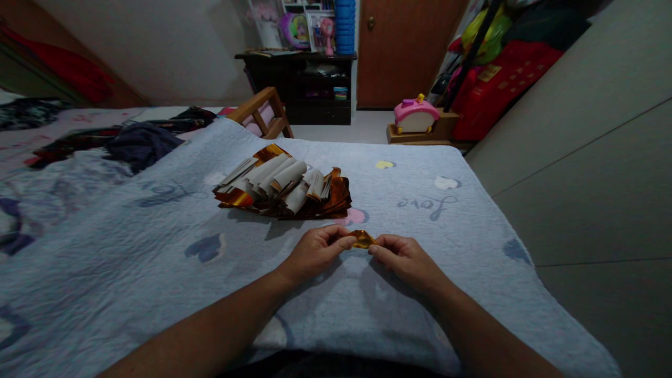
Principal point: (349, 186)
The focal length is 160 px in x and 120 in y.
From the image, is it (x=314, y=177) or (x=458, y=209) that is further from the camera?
(x=458, y=209)

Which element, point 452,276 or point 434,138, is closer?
point 452,276

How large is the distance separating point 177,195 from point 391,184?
1.618 feet

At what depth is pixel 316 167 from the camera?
1.572 ft

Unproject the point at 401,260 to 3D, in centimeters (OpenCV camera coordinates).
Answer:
(7.1, 13.4, 22.3)

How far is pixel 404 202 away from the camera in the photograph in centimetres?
39.1

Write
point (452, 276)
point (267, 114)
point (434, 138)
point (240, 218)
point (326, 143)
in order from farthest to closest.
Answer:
1. point (434, 138)
2. point (267, 114)
3. point (326, 143)
4. point (240, 218)
5. point (452, 276)

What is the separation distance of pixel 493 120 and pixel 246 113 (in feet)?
3.791

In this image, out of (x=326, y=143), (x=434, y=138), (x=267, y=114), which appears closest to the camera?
(x=326, y=143)

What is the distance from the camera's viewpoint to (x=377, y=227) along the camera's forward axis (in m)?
0.343

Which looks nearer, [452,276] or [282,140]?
[452,276]

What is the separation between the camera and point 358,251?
12.05 inches

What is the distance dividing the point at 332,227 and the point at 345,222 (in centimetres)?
9.1

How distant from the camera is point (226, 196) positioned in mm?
286

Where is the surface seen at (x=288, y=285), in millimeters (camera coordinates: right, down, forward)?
(-83, 179, 221)

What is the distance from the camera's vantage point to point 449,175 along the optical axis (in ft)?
1.506

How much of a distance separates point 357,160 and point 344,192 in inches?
7.93

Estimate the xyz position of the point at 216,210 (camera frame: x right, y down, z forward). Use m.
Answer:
(-0.325, 0.078, 0.398)

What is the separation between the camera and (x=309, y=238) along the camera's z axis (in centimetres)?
24.4

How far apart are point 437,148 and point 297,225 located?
0.548m

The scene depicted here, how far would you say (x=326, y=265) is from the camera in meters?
0.233

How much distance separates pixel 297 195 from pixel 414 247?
0.729 ft

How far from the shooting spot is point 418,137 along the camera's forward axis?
3.379 ft
